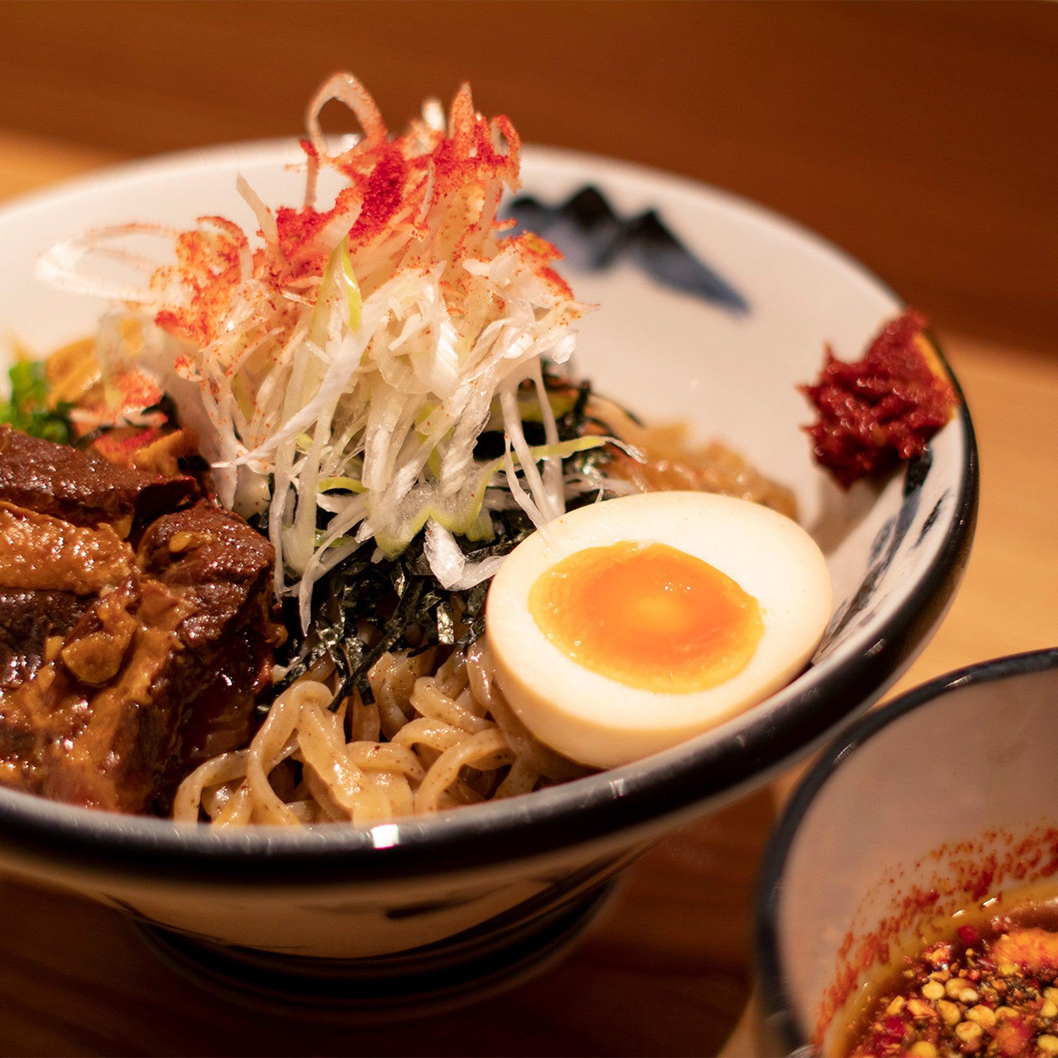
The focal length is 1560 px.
**Estimate, in the real 3D scene, the distance from the bowl foot @ (381, 974) to the halved soft-boiled egg @ (654, 619).
Options: 14.9 cm | 10.3 cm | 4.9 cm | 7.1 cm**
7.1 cm

**In this picture, how far from the camera is the egg yolk?
Options: 44.6 cm | 24.4 cm**
24.4 cm

**Depth estimate for the bowl foot, please.
Options: 24.7 cm | 54.1 cm**
24.7 cm

**I'm wondering how far the egg yolk @ (647, 617) is from the spot at pixel (475, 682).
Options: 3.1 cm | 9.9 cm | 5.6 cm | 1.8 cm**
3.1 cm

**Give me the depth of the spot at pixel (1010, 704).
Options: 12.2 cm | 8.7 cm | 17.1 cm | 23.9 cm**
23.9 cm

**which one is more distant the spot at pixel (605, 626) or the spot at pixel (605, 308)
Options: the spot at pixel (605, 626) | the spot at pixel (605, 308)**
the spot at pixel (605, 308)

